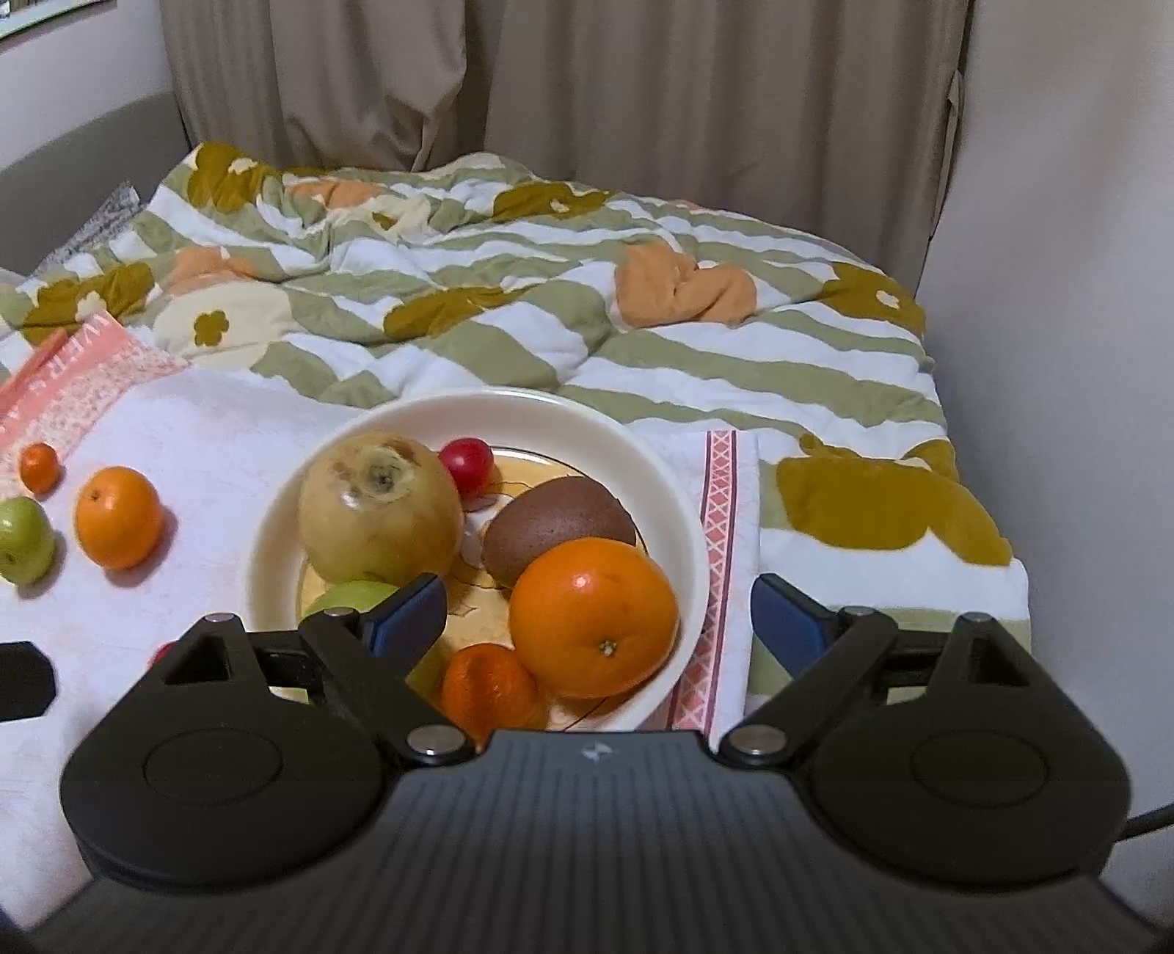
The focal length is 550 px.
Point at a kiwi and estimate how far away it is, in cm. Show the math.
Pixel: (558, 518)
Endpoints: (480, 551), (621, 502)
Size in the image = sqrt((621 - 480)^2 + (551 - 502)^2) = 149 px
Real size: about 6.2 cm
Depth = focal length * real size / size in the image = 550 * 6.2 / 149 = 22.9 cm
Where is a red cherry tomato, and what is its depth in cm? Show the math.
Pixel: (468, 461)
Endpoints: (457, 439), (486, 494)
Size in the image = sqrt((486 - 457)^2 + (494 - 439)^2) = 62 px
Real size: about 3.0 cm
Depth = focal length * real size / size in the image = 550 * 3.0 / 62 = 26.6 cm
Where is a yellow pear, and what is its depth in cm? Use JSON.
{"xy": [378, 511], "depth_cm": 19.2}
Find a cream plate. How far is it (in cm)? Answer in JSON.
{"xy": [683, 514], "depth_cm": 23.2}
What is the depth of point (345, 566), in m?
0.19
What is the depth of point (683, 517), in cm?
23.1
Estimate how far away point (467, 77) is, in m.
1.06
